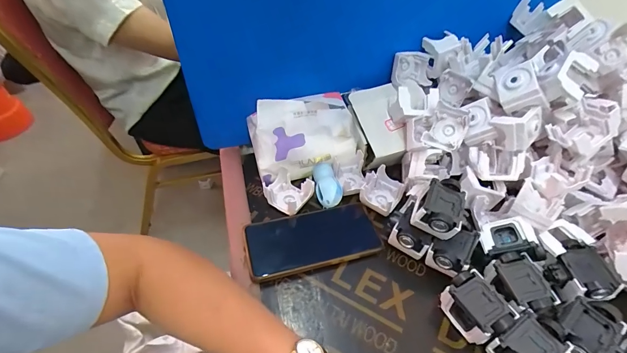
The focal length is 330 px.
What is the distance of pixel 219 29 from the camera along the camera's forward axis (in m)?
0.298

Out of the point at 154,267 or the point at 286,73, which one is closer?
the point at 154,267

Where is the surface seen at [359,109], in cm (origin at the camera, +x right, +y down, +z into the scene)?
(6.9, -10.1, 49.1)

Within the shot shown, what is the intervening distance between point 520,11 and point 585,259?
1.249 feet

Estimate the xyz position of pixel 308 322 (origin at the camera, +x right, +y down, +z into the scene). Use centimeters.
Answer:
(-0.5, 15.5, 34.6)

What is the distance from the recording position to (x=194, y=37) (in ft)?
1.099

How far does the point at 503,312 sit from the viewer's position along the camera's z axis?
314mm

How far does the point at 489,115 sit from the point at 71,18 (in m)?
0.811

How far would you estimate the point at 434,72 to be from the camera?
49.6cm

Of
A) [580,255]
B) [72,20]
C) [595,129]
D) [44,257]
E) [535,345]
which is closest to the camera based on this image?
[44,257]

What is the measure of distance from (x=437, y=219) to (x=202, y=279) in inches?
9.54

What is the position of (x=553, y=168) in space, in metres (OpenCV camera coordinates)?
(0.308, -0.011, 0.420)

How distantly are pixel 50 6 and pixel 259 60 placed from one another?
591 millimetres

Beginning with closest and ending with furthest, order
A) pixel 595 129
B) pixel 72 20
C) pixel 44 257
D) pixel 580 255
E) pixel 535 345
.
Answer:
pixel 44 257, pixel 535 345, pixel 580 255, pixel 595 129, pixel 72 20

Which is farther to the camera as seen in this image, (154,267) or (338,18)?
(338,18)

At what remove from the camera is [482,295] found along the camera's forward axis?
0.329 metres

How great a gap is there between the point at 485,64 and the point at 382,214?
0.238m

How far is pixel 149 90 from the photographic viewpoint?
90.4cm

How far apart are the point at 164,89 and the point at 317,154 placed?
651 millimetres

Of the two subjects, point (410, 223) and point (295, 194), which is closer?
point (410, 223)

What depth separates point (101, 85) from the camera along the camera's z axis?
34.47 inches

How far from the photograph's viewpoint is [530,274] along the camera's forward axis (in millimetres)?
345

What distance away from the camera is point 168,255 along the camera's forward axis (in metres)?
0.323
